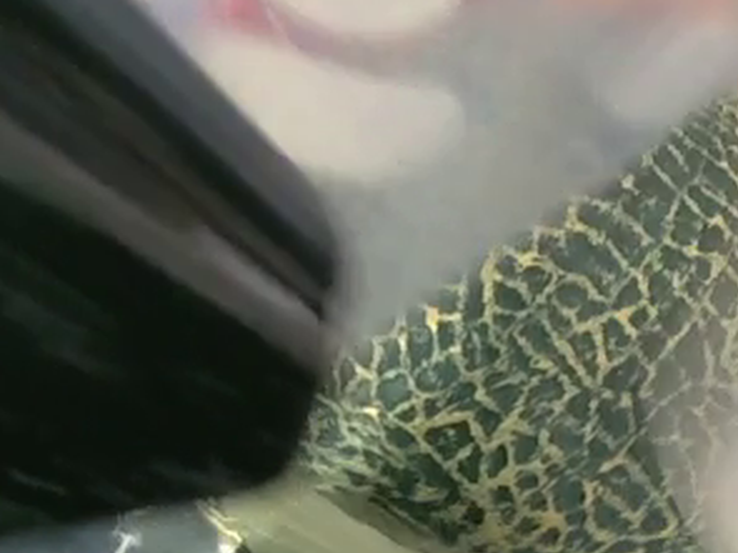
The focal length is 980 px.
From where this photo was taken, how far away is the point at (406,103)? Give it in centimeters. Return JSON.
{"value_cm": 26.6}
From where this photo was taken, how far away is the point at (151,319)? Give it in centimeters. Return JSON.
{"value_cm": 4.3}
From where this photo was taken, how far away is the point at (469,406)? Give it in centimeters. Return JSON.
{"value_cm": 13.5}
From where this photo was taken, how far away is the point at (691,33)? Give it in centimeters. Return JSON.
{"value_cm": 26.4}
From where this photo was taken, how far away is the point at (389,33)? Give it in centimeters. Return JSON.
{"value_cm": 27.9}
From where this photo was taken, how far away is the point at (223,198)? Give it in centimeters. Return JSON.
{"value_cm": 4.4}
